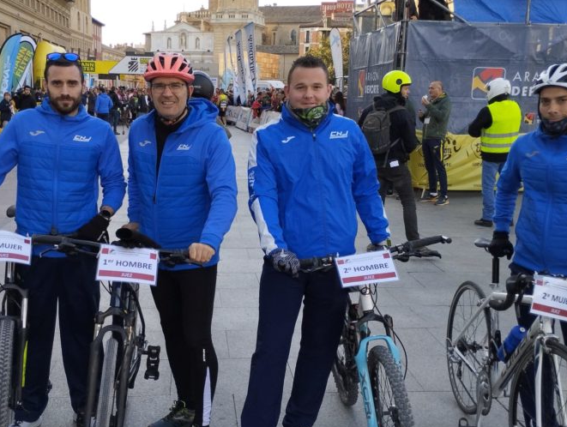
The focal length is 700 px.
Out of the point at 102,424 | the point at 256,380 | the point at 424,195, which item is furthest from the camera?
the point at 424,195

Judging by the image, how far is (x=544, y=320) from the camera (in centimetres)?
312

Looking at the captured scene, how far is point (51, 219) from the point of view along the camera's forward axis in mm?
3364

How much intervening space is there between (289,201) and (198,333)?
0.76 m

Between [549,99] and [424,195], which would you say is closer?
[549,99]

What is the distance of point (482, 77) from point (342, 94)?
14.4 feet

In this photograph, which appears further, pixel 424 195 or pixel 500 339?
pixel 424 195

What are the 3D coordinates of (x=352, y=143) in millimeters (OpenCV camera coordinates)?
(317, -326, 3310)

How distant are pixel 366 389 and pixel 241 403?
3.90 ft

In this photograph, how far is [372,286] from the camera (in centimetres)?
337

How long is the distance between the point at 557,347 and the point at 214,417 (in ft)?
6.00

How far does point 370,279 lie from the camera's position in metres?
3.05

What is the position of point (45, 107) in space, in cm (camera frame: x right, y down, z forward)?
(-117, -52, 337)

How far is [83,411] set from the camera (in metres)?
3.54

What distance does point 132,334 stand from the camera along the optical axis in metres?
3.24

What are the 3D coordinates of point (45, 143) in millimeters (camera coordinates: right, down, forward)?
(-1159, -341, 3330)

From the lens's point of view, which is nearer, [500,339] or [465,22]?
[500,339]

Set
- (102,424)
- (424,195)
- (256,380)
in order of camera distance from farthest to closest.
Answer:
1. (424,195)
2. (256,380)
3. (102,424)

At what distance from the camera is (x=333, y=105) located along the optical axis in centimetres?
341

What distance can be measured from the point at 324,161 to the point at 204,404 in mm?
1322

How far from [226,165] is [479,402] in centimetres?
179

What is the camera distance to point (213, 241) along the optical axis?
3.04 meters

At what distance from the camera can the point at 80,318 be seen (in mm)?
3464
